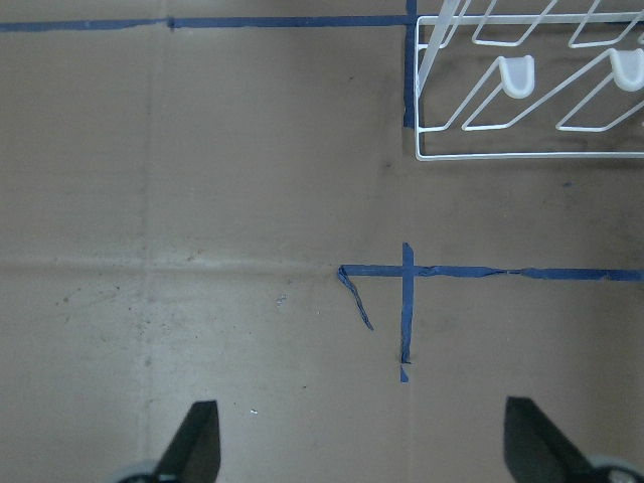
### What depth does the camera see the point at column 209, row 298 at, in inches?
Around 17.6 in.

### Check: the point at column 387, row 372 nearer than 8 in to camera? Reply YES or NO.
NO.

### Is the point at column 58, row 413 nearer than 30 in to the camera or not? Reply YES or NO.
YES.

